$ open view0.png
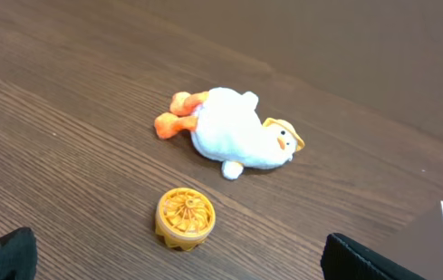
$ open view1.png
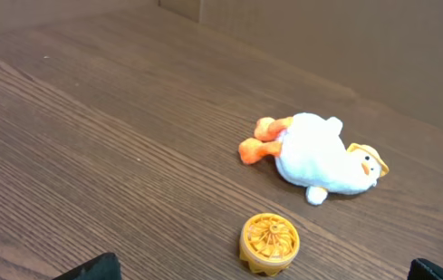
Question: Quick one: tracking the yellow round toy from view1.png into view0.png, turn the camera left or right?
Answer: left

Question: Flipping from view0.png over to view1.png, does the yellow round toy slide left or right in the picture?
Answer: right

